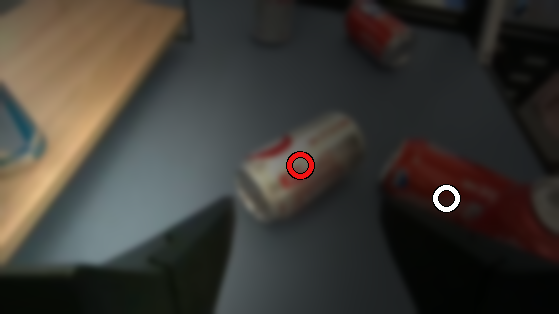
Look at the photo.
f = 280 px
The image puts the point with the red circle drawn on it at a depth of 23.3 cm.
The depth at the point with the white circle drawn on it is 24.8 cm.
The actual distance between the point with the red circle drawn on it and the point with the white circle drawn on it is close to 13.4 cm.
